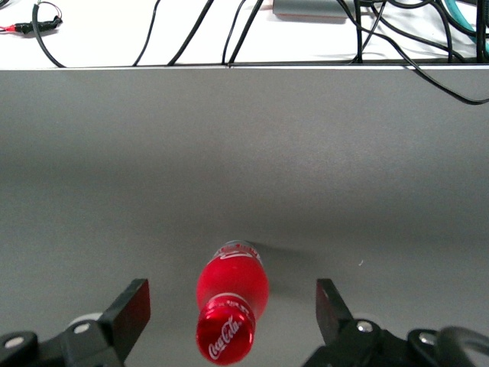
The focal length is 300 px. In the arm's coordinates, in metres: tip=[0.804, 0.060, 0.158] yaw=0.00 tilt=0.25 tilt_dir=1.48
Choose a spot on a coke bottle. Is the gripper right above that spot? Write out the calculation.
Coke bottle: at (233, 282)
Going straight down, the gripper lands at: (232, 272)
Offset right in the image ~ 0.001 m
Offset up in the image ~ -0.006 m
Image right, in the arm's axes = (cos(yaw), sin(yaw)) = (cos(0.00), sin(0.00)) = (1.000, 0.000)
Image up, in the arm's axes = (-sin(yaw), cos(yaw)) = (0.000, 1.000)
Move = offset right * image right + offset up * image up = 0.001 * (1.000, 0.000) + (-0.006) * (0.000, 1.000) = (0.001, -0.006) m
New position = tip + move = (0.804, 0.060) + (0.001, -0.006) = (0.805, 0.054) m
Distance to move = sqrt(0.001**2 + (-0.006)**2) = 0.006 m
Lined up (within 0.02 m)? 0.006 < 0.02, so yes
